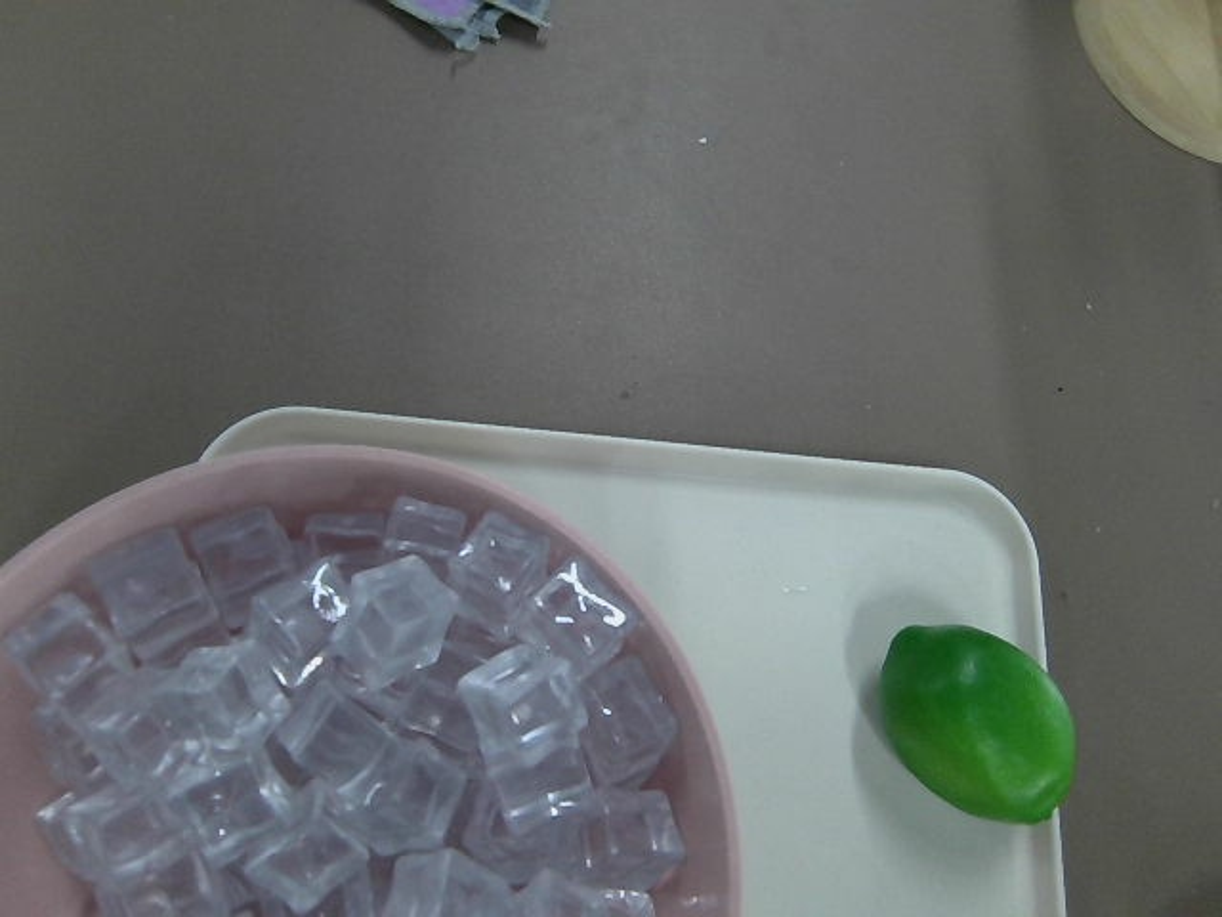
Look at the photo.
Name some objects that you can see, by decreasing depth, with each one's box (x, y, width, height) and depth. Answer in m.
white tray: [204, 409, 861, 508], 0.328 m
clear ice cube: [304, 512, 82, 65], 0.239 m
clear ice cube: [189, 506, 107, 123], 0.234 m
pink bowl: [0, 445, 741, 472], 0.233 m
clear ice cube: [384, 497, 82, 74], 0.231 m
clear ice cube: [334, 739, 132, 117], 0.230 m
clear ice cube: [275, 678, 120, 109], 0.229 m
clear ice cube: [447, 510, 103, 128], 0.229 m
clear ice cube: [244, 783, 125, 130], 0.229 m
clear ice cube: [510, 558, 130, 120], 0.228 m
clear ice cube: [248, 562, 101, 128], 0.228 m
clear ice cube: [582, 655, 96, 132], 0.227 m
clear ice cube: [571, 787, 114, 103], 0.226 m
clear ice cube: [88, 527, 139, 140], 0.225 m
clear ice cube: [456, 644, 130, 116], 0.222 m
clear ice cube: [334, 556, 126, 134], 0.219 m
clear ice cube: [2, 592, 124, 105], 0.217 m

